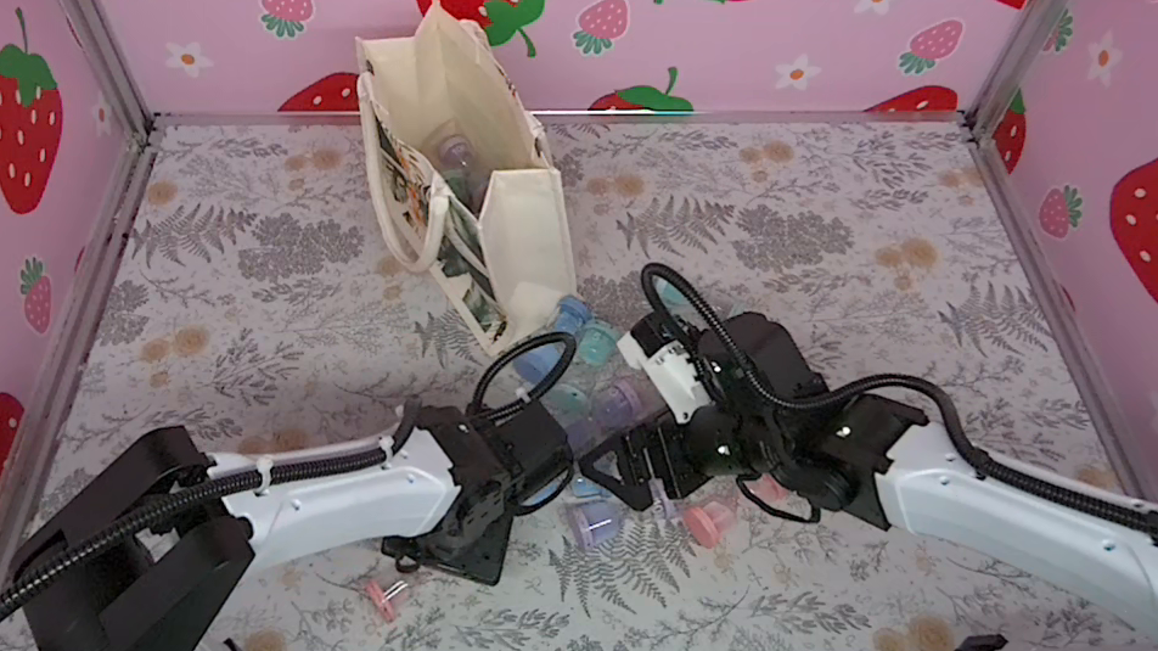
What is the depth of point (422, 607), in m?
0.830
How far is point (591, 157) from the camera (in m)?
1.199
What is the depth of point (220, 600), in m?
0.448
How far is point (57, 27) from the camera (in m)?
1.099
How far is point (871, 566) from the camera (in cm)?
85.9
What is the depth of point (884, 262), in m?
1.090
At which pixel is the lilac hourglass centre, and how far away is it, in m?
(594, 523), 0.847 m
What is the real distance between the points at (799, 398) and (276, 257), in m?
0.675
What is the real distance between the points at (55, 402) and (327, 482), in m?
0.644
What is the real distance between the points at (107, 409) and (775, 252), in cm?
79.3
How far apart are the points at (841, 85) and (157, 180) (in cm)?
94.3
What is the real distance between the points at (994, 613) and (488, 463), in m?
0.538
